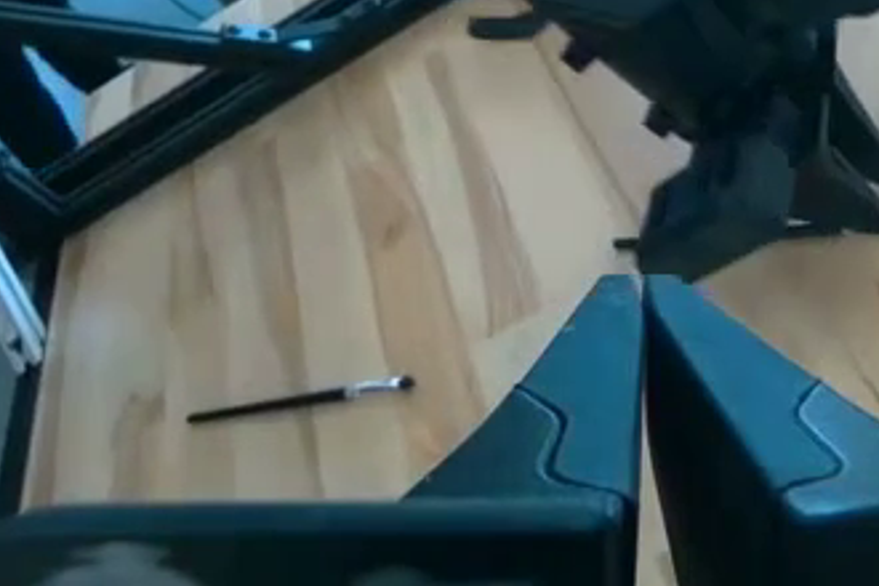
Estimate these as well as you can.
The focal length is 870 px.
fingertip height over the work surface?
225 mm.
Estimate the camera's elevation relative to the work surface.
316 mm.
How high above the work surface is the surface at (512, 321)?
0 mm.
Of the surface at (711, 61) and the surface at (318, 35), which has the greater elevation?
The surface at (711, 61).
